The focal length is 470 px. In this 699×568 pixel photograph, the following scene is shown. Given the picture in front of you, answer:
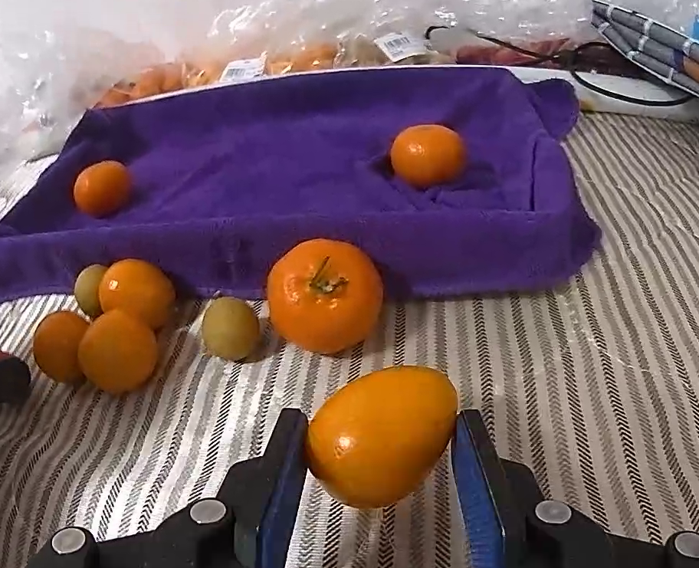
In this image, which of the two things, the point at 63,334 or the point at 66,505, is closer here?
the point at 66,505

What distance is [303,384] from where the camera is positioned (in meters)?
0.17

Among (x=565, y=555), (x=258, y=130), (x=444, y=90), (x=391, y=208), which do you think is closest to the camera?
(x=565, y=555)

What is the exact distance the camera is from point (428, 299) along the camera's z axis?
0.642 feet

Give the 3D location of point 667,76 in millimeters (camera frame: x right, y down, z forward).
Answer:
(242, -165, 278)

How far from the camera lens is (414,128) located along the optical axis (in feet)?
0.80

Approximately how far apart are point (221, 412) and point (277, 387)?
2.3 cm

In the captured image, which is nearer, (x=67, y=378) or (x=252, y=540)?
(x=252, y=540)

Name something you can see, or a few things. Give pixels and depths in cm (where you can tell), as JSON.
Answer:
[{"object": "tray", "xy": [291, 234], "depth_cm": 18.7}, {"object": "stem", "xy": [321, 282], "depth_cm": 16.0}, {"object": "black cable", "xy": [617, 77]}, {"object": "oval orange fruit", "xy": [381, 437], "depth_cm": 10.0}]

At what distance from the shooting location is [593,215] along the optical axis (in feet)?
0.74

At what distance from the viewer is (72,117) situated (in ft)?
1.26

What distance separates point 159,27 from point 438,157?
45.9 cm

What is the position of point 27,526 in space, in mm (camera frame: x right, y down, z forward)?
(-125, 90, 131)

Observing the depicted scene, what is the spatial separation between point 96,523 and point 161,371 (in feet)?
0.23

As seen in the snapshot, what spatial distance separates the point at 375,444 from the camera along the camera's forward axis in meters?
0.10

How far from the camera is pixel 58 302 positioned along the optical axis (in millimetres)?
234

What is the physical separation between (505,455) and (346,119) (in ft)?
0.89

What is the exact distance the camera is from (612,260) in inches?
7.74
